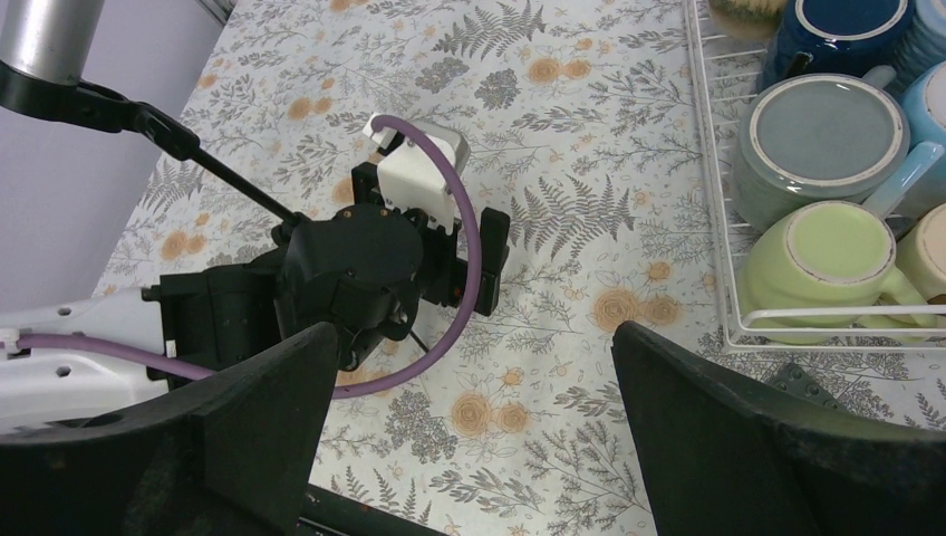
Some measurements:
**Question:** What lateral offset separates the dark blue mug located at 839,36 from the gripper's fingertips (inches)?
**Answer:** Right by 10.6 in.

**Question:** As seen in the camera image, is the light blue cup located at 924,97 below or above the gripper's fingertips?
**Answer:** Above.

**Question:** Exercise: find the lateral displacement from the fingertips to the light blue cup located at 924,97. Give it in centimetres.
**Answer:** Right by 29.6 cm.

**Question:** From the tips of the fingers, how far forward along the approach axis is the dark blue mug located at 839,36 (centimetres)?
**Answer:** Roughly 28.0 cm.

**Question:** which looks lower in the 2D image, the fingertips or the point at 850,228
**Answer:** The fingertips.

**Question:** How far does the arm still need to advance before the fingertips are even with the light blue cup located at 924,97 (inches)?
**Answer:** Roughly 8.3 in.

